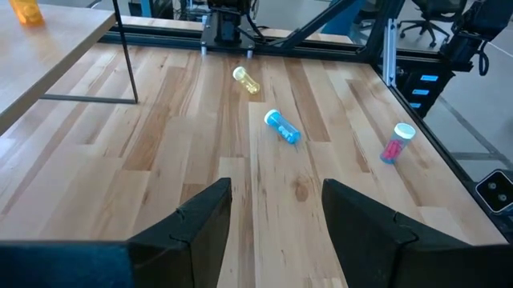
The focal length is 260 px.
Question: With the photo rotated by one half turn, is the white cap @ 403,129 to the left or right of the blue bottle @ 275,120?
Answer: left

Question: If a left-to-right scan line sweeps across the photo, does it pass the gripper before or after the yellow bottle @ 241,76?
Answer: after

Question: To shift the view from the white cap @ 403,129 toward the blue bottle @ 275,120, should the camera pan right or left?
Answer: left

